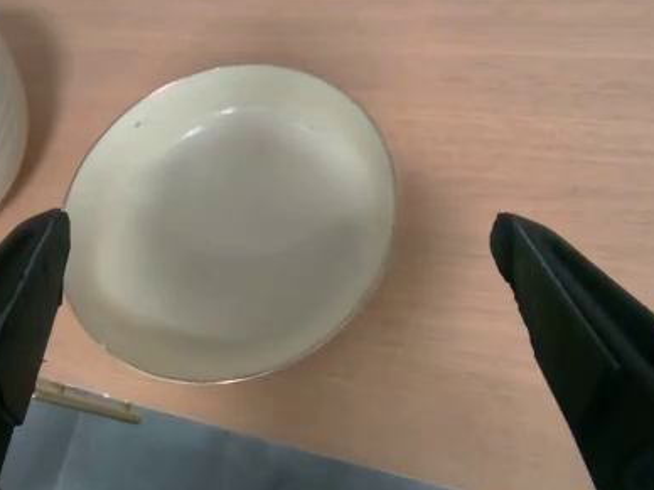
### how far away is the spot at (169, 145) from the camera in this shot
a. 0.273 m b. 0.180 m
a

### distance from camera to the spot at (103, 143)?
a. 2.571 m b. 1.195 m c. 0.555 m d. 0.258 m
d

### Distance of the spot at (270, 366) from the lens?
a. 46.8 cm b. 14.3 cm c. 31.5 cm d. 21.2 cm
d

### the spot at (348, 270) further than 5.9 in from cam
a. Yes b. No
a

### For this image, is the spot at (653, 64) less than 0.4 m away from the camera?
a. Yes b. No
a

